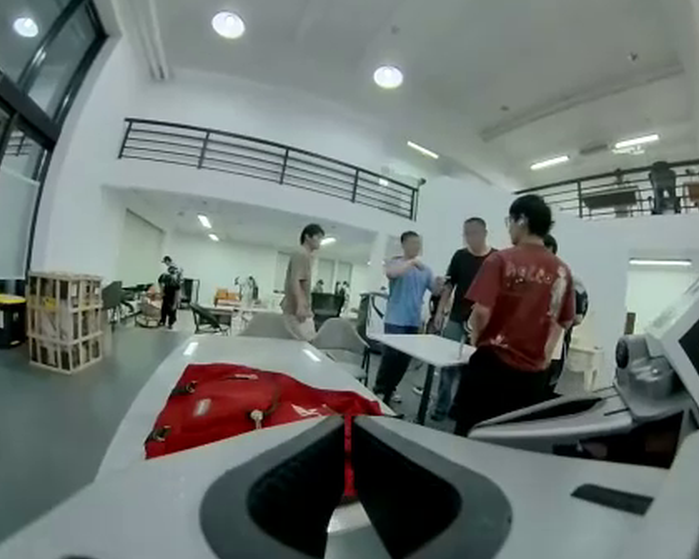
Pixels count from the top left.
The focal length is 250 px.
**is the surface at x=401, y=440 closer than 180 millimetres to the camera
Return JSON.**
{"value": true}

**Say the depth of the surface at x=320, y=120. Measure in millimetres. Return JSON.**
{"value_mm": 4542}

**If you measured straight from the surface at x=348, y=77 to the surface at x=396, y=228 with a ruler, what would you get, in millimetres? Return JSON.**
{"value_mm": 3019}

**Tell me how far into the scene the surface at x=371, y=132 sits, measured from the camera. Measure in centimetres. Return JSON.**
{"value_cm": 500}

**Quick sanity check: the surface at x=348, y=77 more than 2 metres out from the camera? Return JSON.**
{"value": true}

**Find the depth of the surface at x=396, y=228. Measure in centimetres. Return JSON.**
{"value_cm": 507}

